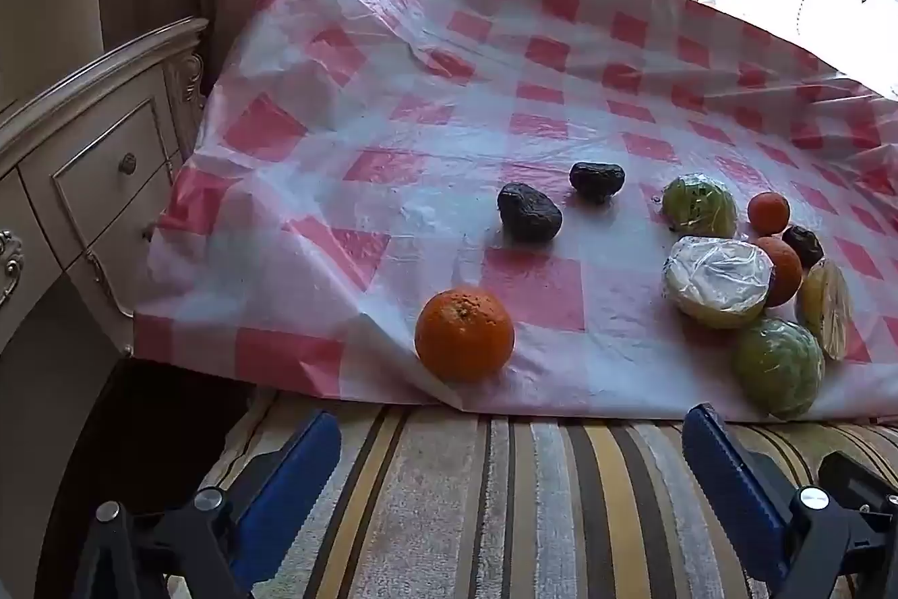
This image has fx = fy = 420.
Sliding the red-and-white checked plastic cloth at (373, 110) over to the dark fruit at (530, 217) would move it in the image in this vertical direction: down.
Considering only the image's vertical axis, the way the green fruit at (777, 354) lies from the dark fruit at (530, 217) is down.
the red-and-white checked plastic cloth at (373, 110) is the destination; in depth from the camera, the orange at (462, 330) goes farther
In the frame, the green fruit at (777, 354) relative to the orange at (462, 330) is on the right.
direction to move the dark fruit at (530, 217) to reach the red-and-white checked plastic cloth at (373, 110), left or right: left
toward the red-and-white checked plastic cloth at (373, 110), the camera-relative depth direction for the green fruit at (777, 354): farther
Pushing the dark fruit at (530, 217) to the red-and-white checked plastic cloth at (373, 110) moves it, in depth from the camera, farther
